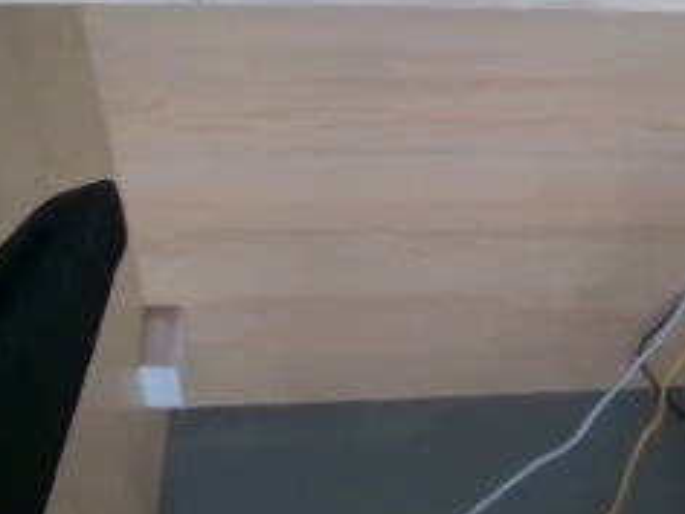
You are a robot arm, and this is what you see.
Which is closer: the spot at (579,286), the spot at (224,79)?
1) the spot at (224,79)
2) the spot at (579,286)
Answer:
1) the spot at (224,79)
What distance is the spot at (169,187) from the camera at?
1) 929 mm
2) 1593 mm
Answer:
1) 929 mm
How far into the scene is the spot at (579,312), counting from the camera?
1) 761 mm
2) 1113 mm
3) 520 mm
Answer:
2) 1113 mm
What's the depth of the spot at (236,498) in this frame?
1) 1127 mm
2) 662 mm
3) 389 mm
Answer:
1) 1127 mm
In this picture, how far from the camera is the spot at (555,294)?
1) 1087 mm
2) 506 mm
Answer:
1) 1087 mm
Need depth of the spot at (590,251) from the camera.
1) 705 mm
2) 1513 mm
3) 1033 mm
4) 2217 mm
Answer:
3) 1033 mm
